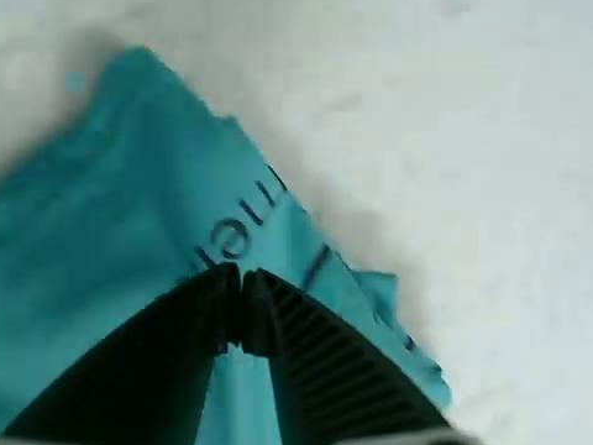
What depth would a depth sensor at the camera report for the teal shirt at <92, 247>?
19 centimetres
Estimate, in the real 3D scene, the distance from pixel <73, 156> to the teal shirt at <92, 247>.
3 centimetres
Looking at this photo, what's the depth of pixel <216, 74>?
20 centimetres
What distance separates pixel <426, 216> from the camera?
22 centimetres
